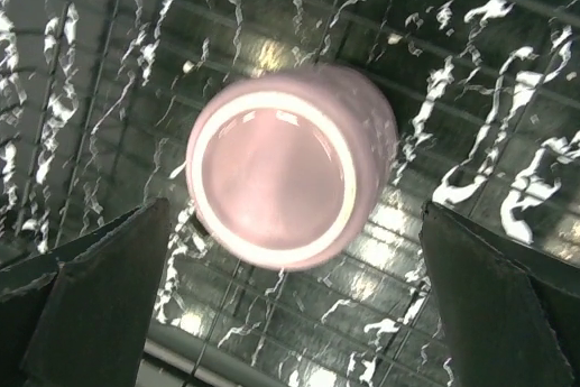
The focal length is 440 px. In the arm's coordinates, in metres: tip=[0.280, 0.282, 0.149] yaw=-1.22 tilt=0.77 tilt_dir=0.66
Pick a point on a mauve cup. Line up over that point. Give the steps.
Mauve cup: pixel (291, 150)
Going straight down, the gripper lands at: (311, 195)
Error right in the picture ≈ -0.008 m
Error up in the picture ≈ 0.018 m
Picture right, in the arm's axes = (cos(yaw), sin(yaw)) = (cos(-1.22), sin(-1.22)) = (0.344, -0.939)
Picture up, in the arm's axes = (-sin(yaw), cos(yaw)) = (0.939, 0.344)
Move = error right × picture right + error up × picture up = -0.008 × (0.344, -0.939) + 0.018 × (0.939, 0.344) = (0.014, 0.014) m
Target = tip + move = (0.280, 0.282) + (0.014, 0.014) = (0.294, 0.296) m
Distance to move = √(0.014² + 0.014²) = 0.01980 m
Lined up to begin with (within 0.02 m)? 0.01980 < 0.02, so yes
